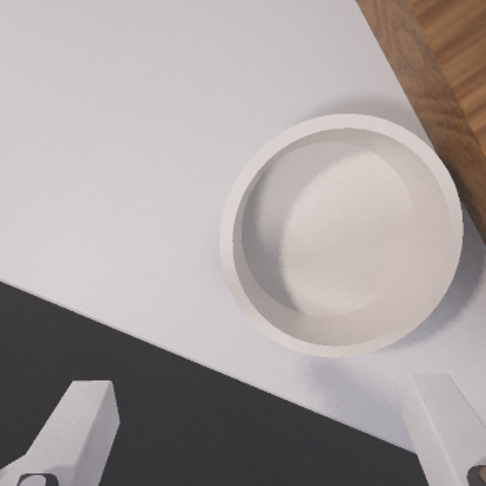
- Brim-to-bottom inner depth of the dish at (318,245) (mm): 25 mm
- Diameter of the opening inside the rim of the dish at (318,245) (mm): 76 mm
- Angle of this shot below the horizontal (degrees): 81 deg
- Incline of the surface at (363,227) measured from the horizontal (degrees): 0 deg
